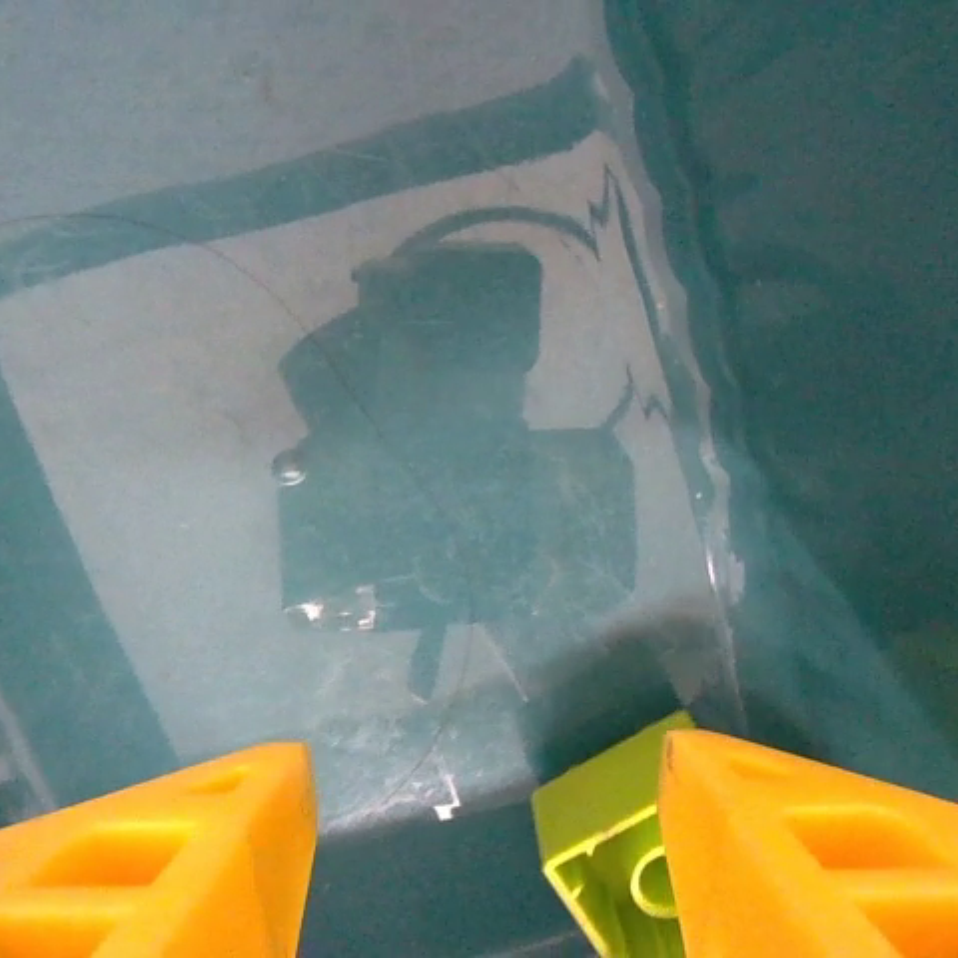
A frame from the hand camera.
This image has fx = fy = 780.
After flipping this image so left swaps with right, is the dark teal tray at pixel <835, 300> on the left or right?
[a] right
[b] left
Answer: [b] left
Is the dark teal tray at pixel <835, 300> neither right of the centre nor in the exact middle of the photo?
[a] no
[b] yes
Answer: [a] no
